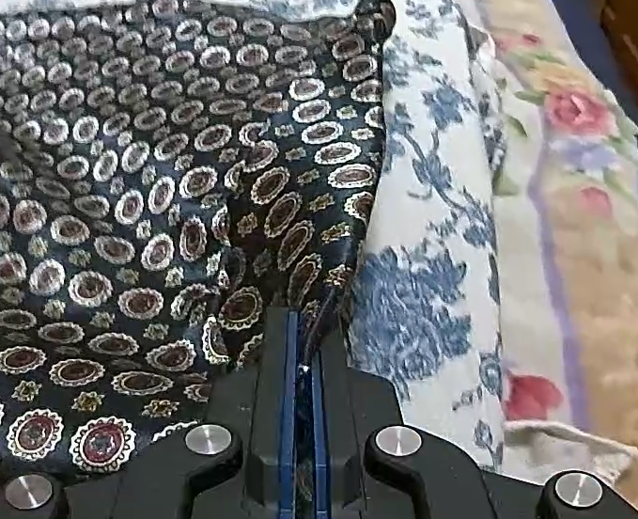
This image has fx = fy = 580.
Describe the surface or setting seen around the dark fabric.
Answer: The dark fabric lies over white cloth with a blue floral print, next to another cloth with pink flowers and a purple stripe.
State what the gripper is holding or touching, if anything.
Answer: The gripper's jaws are closed around a fold of shiny dark fabric with an oval medallion pattern.
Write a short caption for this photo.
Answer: A black gripper with blue-lined jaws reaches into dark patterned fabric beside floral cloths.
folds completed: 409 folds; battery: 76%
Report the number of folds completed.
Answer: 409 folds
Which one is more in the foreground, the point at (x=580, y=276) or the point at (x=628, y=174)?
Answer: The point at (x=580, y=276) is closest.
